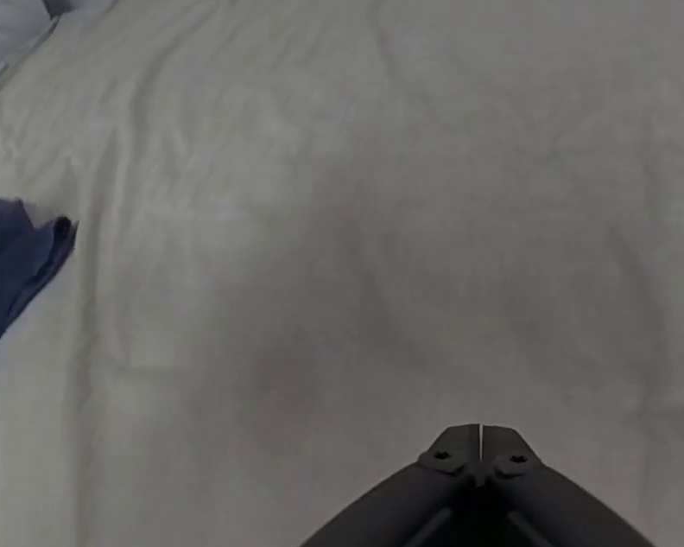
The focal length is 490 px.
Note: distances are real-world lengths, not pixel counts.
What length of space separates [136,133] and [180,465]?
0.35 m

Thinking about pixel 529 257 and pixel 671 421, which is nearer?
pixel 671 421

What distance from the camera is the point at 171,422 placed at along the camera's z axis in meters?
0.26

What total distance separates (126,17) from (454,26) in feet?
2.46

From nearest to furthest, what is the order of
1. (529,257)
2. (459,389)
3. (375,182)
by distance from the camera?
(459,389) < (529,257) < (375,182)

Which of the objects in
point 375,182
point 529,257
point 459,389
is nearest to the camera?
point 459,389

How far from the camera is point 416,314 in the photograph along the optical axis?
0.802 feet

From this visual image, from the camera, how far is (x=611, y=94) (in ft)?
0.97

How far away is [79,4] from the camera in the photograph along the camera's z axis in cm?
138.9

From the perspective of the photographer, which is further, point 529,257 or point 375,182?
point 375,182

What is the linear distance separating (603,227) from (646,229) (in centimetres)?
2.4

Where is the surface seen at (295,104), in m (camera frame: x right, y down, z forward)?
(-0.043, -0.139, 0.402)

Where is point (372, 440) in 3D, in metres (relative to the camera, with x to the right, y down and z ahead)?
(0.011, 0.074, 0.214)

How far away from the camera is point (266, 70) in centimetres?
46.2

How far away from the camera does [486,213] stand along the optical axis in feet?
0.88

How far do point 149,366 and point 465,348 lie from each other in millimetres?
183

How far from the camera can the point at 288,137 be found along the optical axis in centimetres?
37.3

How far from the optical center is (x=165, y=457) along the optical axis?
0.798 ft

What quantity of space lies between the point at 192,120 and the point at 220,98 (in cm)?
3.6

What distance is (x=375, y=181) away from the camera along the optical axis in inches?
12.28

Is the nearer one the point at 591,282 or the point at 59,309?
the point at 591,282

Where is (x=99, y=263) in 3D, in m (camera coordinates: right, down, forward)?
(-0.186, -0.004, 0.354)

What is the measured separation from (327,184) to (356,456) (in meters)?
0.18
